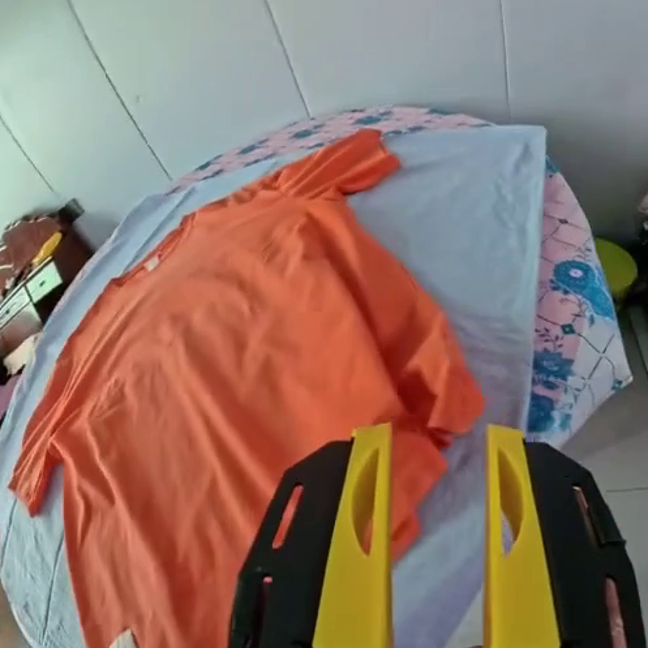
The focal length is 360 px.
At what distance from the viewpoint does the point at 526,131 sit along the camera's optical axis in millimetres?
573

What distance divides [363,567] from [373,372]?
0.28m

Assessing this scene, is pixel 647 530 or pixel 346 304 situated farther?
pixel 647 530

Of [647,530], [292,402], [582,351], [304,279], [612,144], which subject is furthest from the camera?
[612,144]

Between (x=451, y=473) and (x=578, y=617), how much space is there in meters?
0.22

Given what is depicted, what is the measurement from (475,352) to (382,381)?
8.8cm

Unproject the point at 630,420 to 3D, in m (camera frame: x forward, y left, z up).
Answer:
(0.864, -0.984, -0.254)

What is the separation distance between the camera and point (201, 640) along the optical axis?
239 mm

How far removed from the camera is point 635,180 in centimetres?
88.0

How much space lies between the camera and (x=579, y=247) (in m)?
0.36

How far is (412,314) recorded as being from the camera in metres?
0.36

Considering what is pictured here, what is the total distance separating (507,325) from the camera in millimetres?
316

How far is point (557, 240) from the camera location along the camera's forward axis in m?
0.38

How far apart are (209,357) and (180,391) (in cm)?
5.3

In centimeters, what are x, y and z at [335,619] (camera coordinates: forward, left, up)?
(5.2, 0.1, -5.3)

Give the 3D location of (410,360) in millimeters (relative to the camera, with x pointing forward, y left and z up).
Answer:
(330, -78, -32)

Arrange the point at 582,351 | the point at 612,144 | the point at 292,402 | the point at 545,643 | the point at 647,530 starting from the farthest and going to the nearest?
the point at 612,144
the point at 647,530
the point at 292,402
the point at 582,351
the point at 545,643

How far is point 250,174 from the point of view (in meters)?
0.86

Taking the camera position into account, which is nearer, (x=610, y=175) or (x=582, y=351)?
(x=582, y=351)

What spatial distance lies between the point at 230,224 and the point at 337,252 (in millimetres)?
299

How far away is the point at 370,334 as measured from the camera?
370 millimetres

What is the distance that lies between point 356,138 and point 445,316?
49.1 cm
